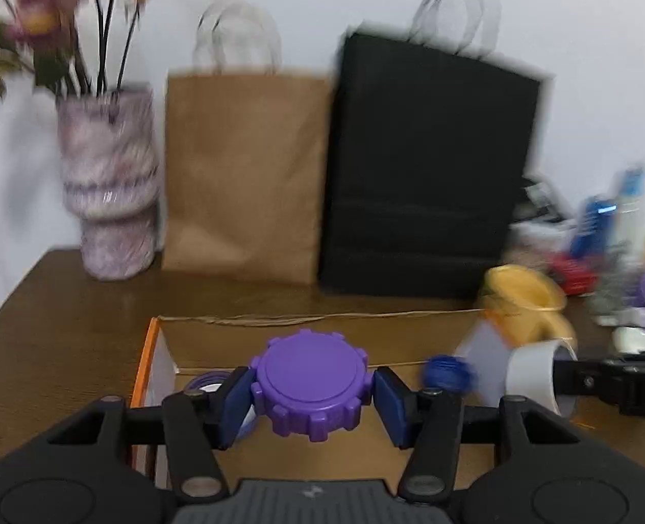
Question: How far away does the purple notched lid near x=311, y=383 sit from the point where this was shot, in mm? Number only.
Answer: 143

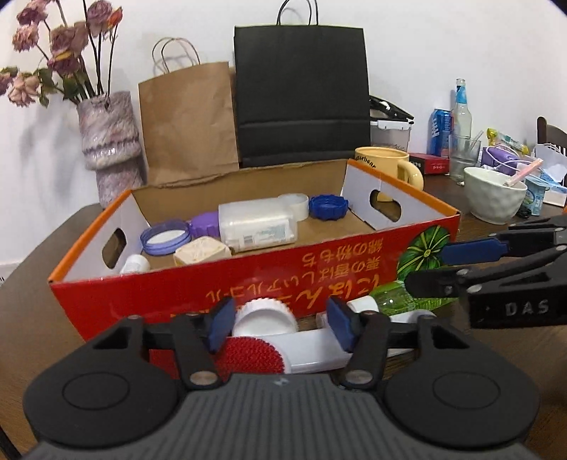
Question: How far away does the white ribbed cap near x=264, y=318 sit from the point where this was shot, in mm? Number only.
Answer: 158

